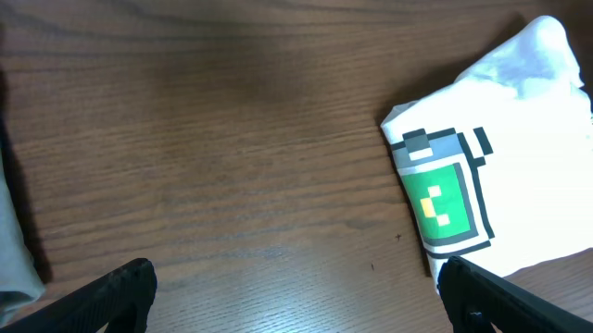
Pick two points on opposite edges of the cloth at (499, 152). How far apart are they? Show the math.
Physical size ≈ 19.4 cm
Endpoints: (469, 66), (537, 261)
Size in the image = √((537 − 469)² + (261 − 66)²) = 207 px
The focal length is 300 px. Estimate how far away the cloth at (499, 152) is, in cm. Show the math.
Depth = focal length × physical size / size in the image = 300 × 19.4 / 207 = 28.1 cm
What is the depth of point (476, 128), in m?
0.264
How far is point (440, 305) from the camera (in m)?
0.293
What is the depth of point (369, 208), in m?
0.287
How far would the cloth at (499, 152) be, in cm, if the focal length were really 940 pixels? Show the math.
Depth = focal length × physical size / size in the image = 940 × 19.4 / 207 = 88.1 cm
